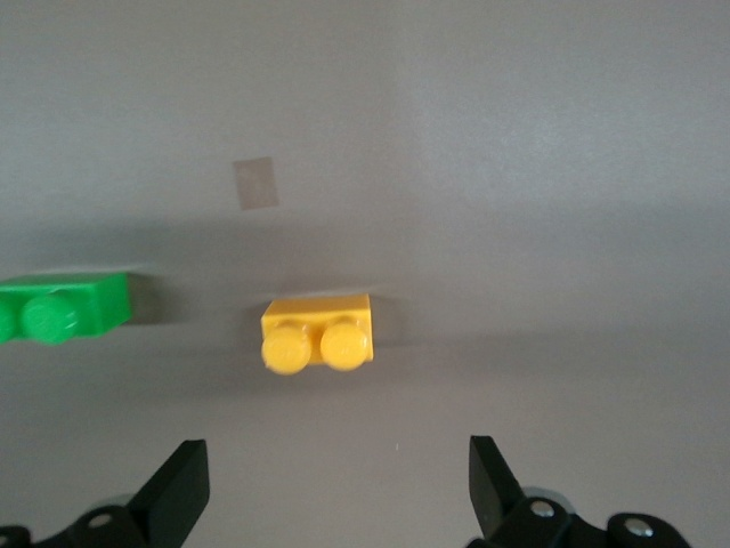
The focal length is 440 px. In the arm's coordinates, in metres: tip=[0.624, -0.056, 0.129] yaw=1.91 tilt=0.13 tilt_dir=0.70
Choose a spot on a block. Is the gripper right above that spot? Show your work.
Block: at (323, 330)
Where the gripper would land: (343, 364)
Offset right in the picture ≈ -0.011 m
Offset up in the picture ≈ 0.014 m
Picture right, in the arm's axes = (cos(yaw), sin(yaw)) = (cos(1.91), sin(1.91)) = (-0.333, 0.943)
Picture up, in the arm's axes = (-sin(yaw), cos(yaw)) = (-0.943, -0.333)
Move = offset right × picture right + offset up × picture up = -0.011 × (-0.333, 0.943) + 0.014 × (-0.943, -0.333) = (-0.010, -0.015) m
New position = tip + move = (0.624, -0.056) + (-0.010, -0.015) = (0.614, -0.071) m
Distance to move = √((-0.010)² + (-0.015)²) = 0.018 m
Lined up (within 0.02 m)? 0.018 < 0.02, so yes
